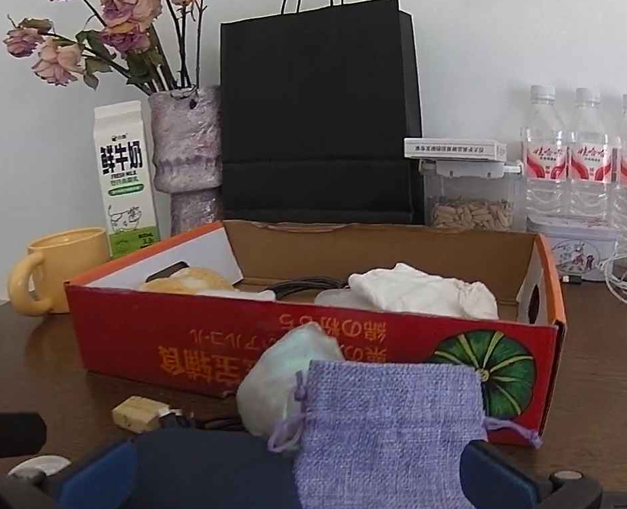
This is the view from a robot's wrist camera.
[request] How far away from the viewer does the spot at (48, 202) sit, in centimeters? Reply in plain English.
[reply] 93.8 centimetres or so.
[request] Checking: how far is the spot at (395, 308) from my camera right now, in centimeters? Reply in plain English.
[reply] The spot at (395, 308) sits about 30.4 centimetres away.
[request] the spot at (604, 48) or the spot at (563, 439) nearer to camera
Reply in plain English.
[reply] the spot at (563, 439)
